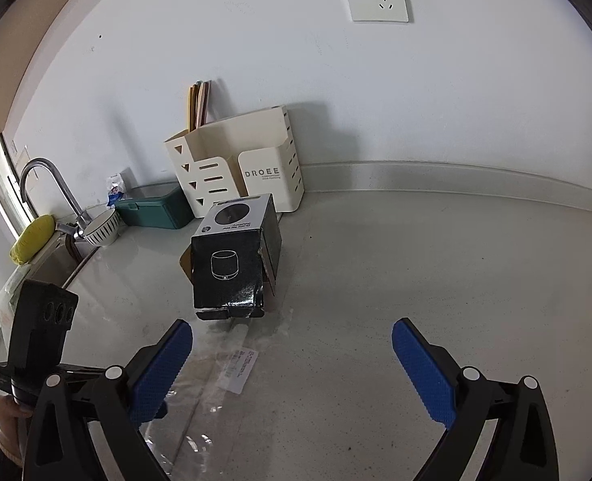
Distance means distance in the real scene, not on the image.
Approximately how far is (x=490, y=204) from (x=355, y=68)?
12.54 inches

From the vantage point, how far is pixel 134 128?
17.76 inches

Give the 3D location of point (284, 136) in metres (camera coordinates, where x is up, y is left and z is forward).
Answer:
(0.160, 0.016, 0.362)

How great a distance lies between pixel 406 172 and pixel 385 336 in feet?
0.947

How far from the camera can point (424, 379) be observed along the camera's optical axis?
7.4cm

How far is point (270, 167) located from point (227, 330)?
0.764ft

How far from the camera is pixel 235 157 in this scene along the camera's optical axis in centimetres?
38.8

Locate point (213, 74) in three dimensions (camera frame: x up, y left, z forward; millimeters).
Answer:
(296, 142, 353)

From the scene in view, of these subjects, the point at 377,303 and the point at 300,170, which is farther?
the point at 300,170

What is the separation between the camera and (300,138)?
0.407 meters

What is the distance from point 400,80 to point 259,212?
0.295 metres

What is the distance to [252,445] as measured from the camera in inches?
5.99

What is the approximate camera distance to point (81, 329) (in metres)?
0.284

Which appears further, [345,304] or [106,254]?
[106,254]

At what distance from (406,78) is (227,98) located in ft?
0.988

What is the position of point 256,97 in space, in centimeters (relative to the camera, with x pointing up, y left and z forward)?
(24.4, 6.5, 37.4)

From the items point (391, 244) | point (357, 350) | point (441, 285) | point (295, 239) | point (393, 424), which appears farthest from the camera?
point (295, 239)

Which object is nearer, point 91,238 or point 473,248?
point 473,248

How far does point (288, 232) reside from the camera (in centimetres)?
37.5

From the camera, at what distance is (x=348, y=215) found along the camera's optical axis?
1.244ft

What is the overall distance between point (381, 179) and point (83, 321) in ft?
1.906

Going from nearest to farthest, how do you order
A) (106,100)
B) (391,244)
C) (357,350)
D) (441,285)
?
(357,350) → (441,285) → (391,244) → (106,100)

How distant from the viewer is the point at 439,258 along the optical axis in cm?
27.3
